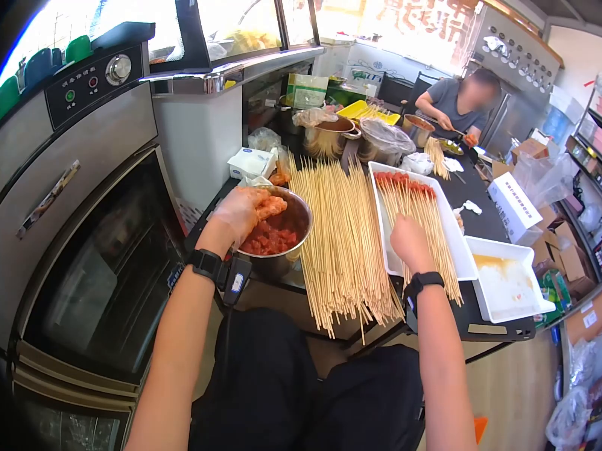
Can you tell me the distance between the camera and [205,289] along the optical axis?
11.23 inches

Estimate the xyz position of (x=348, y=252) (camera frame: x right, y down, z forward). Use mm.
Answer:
(97, 55, 466)

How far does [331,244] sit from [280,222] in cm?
11.4

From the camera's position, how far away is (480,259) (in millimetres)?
507

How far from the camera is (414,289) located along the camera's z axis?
1.097 feet

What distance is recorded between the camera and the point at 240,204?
332mm

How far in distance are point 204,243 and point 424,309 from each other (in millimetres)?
338

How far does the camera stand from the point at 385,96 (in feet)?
6.464

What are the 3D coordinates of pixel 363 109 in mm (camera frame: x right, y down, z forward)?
(309, -596, 1043)

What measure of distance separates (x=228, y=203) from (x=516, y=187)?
4.190ft

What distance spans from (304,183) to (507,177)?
1.102 metres

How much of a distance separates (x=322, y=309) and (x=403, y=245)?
0.185m

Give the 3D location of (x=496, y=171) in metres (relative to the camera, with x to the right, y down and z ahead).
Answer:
(1.052, -0.302, 0.897)

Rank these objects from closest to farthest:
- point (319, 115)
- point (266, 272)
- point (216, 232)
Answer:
point (216, 232) < point (266, 272) < point (319, 115)

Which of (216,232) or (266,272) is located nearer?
(216,232)

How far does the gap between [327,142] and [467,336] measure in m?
0.656

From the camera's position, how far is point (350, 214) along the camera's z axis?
0.538m

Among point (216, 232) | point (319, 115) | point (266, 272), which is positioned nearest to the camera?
point (216, 232)

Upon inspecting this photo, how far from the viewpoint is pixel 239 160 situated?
585 millimetres

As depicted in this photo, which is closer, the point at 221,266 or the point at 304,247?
the point at 221,266

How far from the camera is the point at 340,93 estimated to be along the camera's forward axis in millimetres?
1086

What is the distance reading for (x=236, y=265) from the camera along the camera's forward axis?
0.323m
